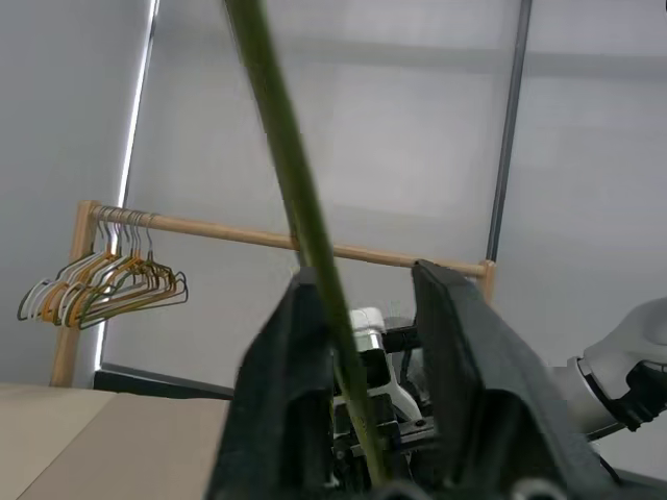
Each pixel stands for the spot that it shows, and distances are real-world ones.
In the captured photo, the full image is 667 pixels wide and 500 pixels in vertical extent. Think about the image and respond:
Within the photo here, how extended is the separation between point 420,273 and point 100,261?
0.78 m

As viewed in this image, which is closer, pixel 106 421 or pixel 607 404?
pixel 607 404

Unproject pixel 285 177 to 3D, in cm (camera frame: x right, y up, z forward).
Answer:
(-0.7, 1.1, 6.3)

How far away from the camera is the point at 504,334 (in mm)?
69

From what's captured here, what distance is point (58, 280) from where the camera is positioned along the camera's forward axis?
2.169 ft

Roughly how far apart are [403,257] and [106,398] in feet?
1.93

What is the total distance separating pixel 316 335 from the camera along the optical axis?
0.235 ft

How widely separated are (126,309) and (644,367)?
0.73 meters

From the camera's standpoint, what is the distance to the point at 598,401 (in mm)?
327

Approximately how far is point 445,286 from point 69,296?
70.9 cm

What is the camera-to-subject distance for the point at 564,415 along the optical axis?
0.06 metres

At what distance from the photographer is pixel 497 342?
0.07 m

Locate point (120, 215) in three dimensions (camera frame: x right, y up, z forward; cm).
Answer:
(-39.5, 6.7, 76.5)

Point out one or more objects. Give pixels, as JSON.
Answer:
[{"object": "green wire", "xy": [301, 223]}]

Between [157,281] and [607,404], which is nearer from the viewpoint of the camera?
[607,404]

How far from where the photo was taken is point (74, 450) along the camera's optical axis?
528 mm

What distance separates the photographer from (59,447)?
1.742 ft
